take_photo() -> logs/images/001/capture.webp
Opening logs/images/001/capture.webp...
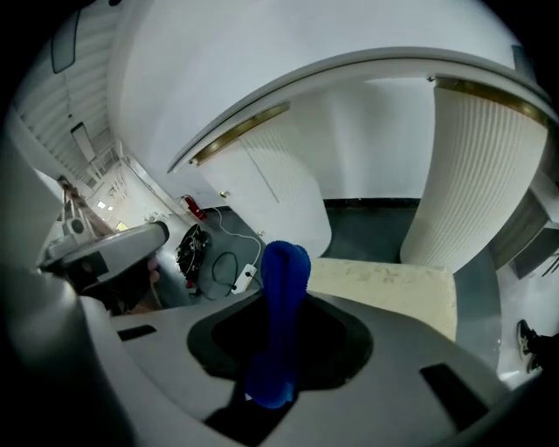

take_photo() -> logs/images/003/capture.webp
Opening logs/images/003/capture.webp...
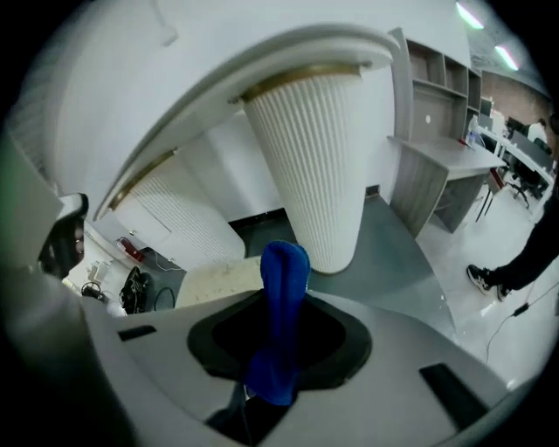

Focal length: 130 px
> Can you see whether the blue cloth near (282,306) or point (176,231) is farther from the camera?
point (176,231)
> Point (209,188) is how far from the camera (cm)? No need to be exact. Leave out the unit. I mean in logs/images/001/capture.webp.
142
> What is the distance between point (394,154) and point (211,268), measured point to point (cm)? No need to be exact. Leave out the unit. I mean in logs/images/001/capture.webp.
154
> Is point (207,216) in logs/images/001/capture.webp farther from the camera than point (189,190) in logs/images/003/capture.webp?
yes
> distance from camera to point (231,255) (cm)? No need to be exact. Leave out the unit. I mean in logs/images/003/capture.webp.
74
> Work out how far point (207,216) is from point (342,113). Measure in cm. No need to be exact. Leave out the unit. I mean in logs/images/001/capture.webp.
204
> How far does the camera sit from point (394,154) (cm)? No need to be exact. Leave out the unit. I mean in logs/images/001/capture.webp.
49
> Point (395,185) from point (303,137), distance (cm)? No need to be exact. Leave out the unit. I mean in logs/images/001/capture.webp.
60
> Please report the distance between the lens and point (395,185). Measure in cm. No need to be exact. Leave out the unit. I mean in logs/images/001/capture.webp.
61
